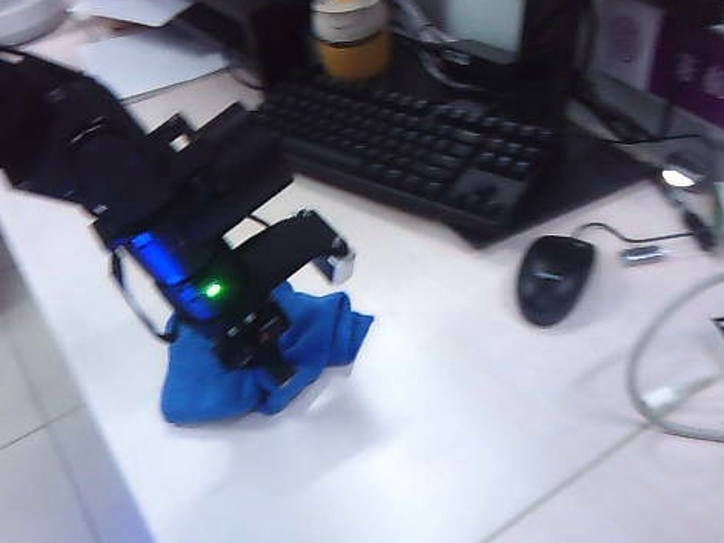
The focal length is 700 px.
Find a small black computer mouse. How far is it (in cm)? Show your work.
Location: (554, 276)
Opposite edges: (518, 269), (583, 291)
Size in the image = √((583 − 518)² + (291 − 269)²) = 69 px
Actual size ≈ 6.0 cm
Depth = focal length × actual size / size in the image = 700 × 6.0 / 69 = 60.9 cm
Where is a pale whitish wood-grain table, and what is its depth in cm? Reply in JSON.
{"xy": [492, 477], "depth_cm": 51.0}
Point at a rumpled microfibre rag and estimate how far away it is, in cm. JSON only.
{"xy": [212, 386], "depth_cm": 55.4}
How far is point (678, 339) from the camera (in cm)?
58.0
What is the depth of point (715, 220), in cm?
65.9
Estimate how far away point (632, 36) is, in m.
0.668
